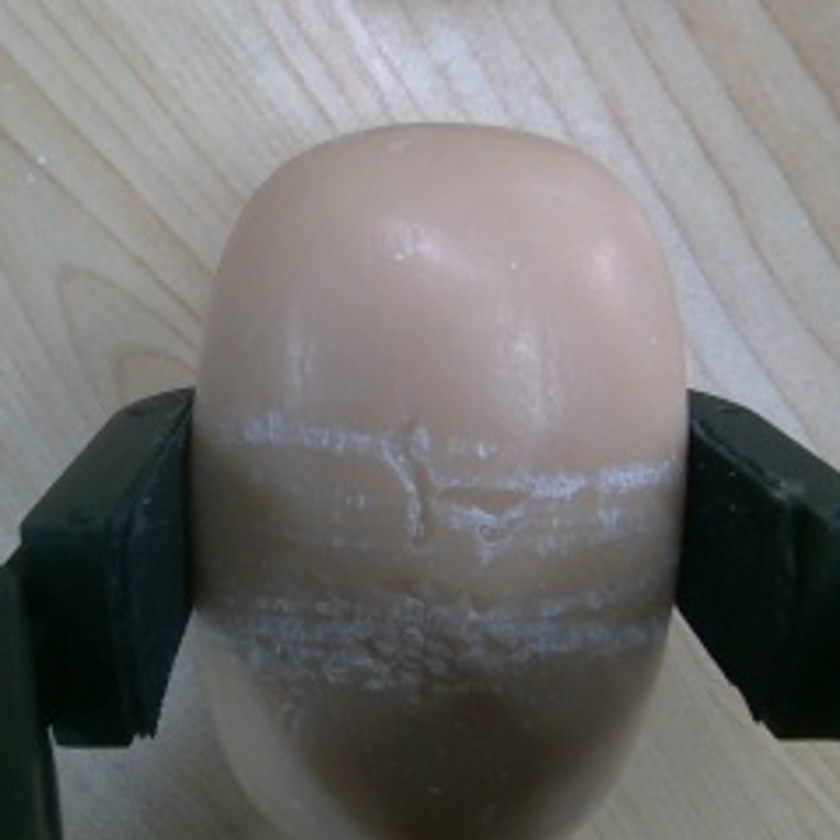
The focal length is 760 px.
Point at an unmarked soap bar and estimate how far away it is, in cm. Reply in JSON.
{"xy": [439, 463], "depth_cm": 7.5}
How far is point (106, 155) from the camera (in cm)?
11.5
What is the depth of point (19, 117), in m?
0.11
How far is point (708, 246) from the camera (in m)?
0.12
